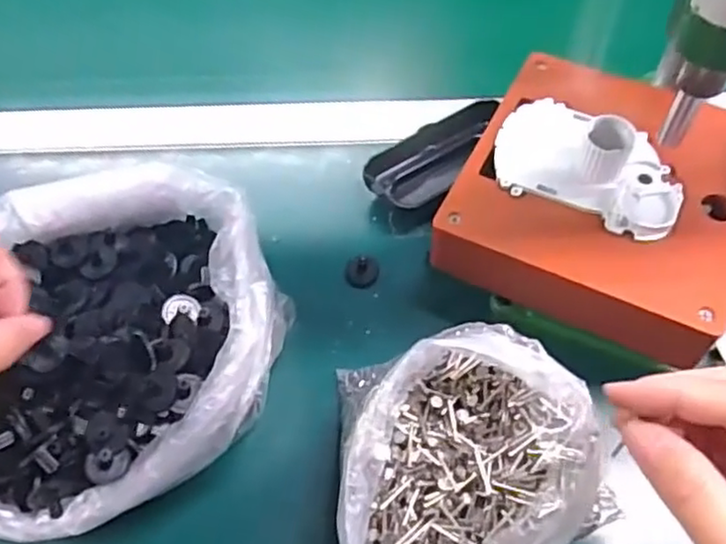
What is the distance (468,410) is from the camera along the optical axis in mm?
296

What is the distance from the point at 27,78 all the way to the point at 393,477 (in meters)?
1.596

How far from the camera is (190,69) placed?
1925mm

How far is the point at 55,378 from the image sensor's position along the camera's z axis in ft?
1.073

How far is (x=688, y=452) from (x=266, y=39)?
2.041 m

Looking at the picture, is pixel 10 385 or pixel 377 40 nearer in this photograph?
pixel 10 385

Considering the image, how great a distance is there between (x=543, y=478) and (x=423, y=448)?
51 mm

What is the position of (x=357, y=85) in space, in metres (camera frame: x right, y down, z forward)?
(-0.019, -0.603, 2.191)

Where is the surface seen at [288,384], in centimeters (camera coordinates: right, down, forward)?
(-4.3, 6.4, 38.7)

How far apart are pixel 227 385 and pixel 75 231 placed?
12.2 centimetres

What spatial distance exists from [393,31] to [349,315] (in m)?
1.936

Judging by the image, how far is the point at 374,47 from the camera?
7.113 ft

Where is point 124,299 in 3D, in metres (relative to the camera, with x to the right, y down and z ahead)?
(-0.124, 0.014, 0.353)

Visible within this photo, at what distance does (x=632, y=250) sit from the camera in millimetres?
346

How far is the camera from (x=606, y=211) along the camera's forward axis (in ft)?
1.163

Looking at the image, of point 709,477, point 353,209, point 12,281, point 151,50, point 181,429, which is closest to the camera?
point 709,477

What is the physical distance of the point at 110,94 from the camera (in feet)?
5.789

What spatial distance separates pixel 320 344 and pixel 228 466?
85 millimetres

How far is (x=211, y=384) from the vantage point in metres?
0.323

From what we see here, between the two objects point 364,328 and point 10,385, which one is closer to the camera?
point 10,385

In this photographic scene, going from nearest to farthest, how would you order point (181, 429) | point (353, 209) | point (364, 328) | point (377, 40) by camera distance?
point (181, 429) < point (364, 328) < point (353, 209) < point (377, 40)

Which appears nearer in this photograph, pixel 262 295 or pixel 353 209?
pixel 262 295

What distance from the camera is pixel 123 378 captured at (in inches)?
12.91
